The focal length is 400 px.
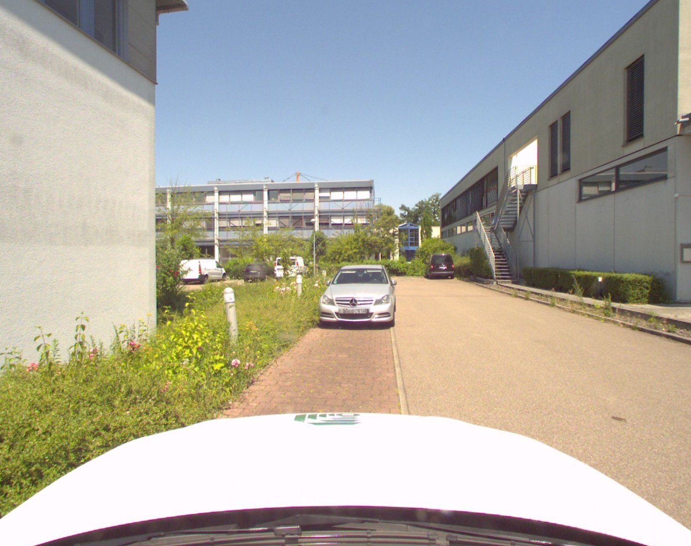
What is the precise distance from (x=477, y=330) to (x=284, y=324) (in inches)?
167

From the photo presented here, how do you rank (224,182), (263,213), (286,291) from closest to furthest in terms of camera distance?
(286,291), (263,213), (224,182)

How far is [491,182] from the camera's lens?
32.0 metres

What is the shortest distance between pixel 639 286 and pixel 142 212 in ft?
45.9

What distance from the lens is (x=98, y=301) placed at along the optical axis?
859 centimetres

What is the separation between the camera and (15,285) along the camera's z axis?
21.8 feet

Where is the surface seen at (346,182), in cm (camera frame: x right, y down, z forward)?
(-7, -1010, 4521)

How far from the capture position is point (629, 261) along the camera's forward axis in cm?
1432

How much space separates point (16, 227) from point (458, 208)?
43.3m

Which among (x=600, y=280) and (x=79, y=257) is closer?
(x=79, y=257)

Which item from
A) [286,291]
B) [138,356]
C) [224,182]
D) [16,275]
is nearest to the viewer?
[138,356]

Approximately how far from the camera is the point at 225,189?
46573 millimetres

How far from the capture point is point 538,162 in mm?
21901

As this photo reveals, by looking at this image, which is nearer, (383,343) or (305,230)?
(383,343)

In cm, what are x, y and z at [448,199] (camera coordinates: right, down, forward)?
(1273, -912, 5137)

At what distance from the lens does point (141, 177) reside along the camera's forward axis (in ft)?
32.8

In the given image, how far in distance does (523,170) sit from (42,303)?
88.8 ft

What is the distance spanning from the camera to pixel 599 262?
16.2 meters

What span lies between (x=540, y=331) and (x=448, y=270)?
2069cm

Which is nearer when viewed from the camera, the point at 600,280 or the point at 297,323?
the point at 297,323

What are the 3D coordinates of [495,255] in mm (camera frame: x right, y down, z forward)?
(9740, -1160, 27291)

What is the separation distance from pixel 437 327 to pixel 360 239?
82.8 ft

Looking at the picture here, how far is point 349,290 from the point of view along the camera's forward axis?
9.55 m
